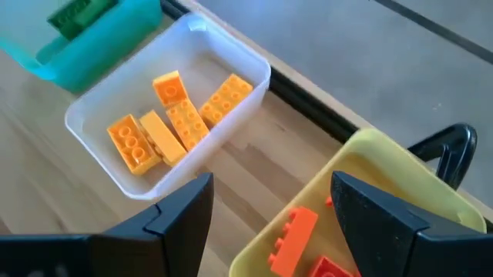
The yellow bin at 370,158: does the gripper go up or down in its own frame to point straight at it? It's down in the gripper's frame.
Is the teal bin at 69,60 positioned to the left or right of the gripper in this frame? From what I can see, left.
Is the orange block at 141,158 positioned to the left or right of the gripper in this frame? From what I can see, left.
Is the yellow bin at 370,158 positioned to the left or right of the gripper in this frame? From what I can see, right.
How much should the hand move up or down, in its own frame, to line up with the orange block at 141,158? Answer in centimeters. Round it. It's 6 centimeters down in the gripper's frame.
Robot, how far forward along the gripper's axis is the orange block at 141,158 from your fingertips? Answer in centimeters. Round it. Something like 15 centimeters.
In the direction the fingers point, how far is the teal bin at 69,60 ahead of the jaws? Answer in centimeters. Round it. Estimated 20 centimeters.
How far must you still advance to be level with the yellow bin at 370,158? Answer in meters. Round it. About 0.15 meters along the axis.
